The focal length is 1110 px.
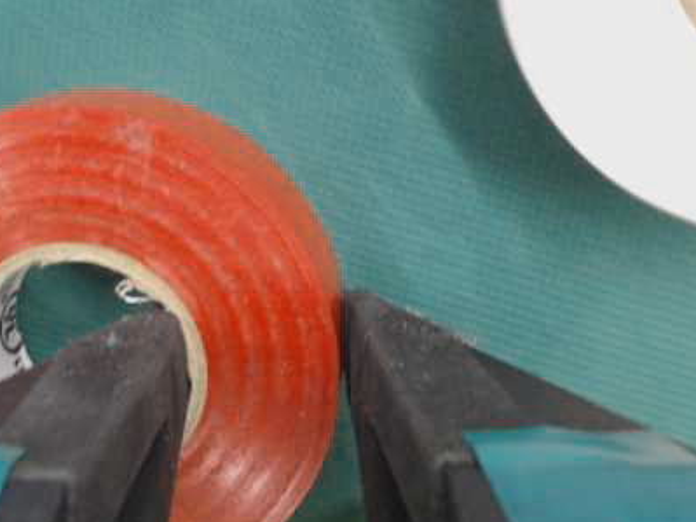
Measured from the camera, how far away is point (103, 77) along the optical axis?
0.527 ft

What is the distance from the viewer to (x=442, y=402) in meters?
0.117

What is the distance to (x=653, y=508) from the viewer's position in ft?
0.301

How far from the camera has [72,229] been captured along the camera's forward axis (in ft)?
0.457

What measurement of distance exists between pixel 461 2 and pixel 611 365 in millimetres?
57

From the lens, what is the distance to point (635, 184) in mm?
142

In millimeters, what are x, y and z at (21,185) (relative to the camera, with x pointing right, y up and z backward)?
(-41, 10, -137)

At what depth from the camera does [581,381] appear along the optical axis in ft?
0.552

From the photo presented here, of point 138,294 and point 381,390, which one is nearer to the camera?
point 381,390

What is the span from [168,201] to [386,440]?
0.134ft

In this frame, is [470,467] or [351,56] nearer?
[470,467]

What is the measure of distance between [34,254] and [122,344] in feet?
0.060

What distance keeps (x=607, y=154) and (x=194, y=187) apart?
5.1 centimetres

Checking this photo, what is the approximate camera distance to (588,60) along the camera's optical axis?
0.453 feet

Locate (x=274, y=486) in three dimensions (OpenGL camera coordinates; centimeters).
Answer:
(-1.0, -3.1, -15.0)

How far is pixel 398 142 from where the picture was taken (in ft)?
0.526

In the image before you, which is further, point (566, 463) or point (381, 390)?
point (381, 390)

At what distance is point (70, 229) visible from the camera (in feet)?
0.457

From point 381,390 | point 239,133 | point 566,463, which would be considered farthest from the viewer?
point 239,133

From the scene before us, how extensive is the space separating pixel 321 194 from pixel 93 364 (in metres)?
0.049

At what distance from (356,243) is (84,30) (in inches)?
1.98

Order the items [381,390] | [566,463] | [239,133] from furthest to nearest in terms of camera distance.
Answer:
1. [239,133]
2. [381,390]
3. [566,463]

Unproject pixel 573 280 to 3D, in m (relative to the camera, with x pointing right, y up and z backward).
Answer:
(0.032, -0.003, -0.164)
